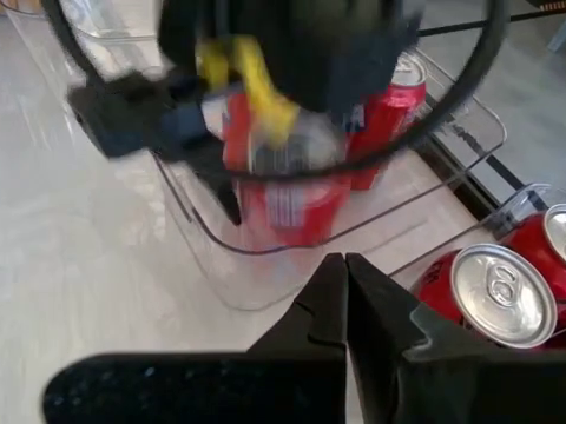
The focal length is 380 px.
point (548, 131) depth: 200.9 cm.
more distant of point (514, 259) / point (30, 287): Point (30, 287).
lens-to-point (51, 48) distance: 44.4 cm.
farther item, point (540, 52) vs point (473, 136): Point (540, 52).
measured depth of point (26, 26): 46.2 cm.
